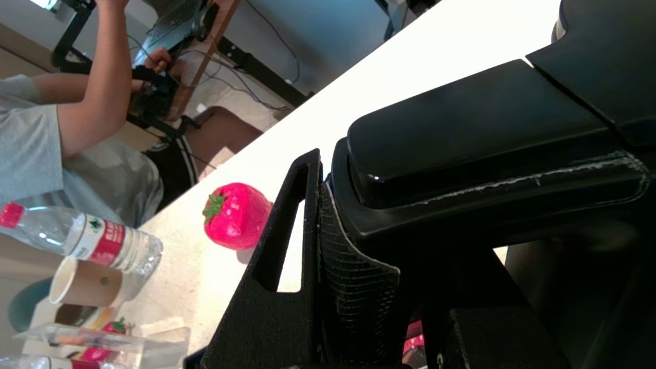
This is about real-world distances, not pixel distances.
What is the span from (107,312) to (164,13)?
3.314 ft

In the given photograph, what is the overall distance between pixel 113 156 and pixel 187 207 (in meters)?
0.51

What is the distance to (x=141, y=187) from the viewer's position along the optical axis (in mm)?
1029

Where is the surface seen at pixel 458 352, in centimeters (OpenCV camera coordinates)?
(2.6, 3.3, 8.1)

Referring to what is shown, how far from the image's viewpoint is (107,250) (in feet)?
1.91

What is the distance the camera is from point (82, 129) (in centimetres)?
80.1

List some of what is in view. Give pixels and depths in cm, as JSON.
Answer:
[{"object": "toy strawberry", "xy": [236, 215], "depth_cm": 43.6}]

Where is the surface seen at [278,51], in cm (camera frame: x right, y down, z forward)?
(-21.1, -56.5, 175.7)

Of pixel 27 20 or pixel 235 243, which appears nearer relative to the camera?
pixel 235 243

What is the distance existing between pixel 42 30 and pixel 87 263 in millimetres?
2937

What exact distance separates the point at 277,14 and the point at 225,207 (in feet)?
4.53

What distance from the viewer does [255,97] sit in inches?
66.12

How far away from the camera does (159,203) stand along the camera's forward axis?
113.8 centimetres

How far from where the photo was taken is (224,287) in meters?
0.49

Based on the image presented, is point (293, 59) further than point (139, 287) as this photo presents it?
Yes

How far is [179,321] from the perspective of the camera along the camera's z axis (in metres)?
0.53

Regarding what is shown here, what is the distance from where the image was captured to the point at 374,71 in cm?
45.3
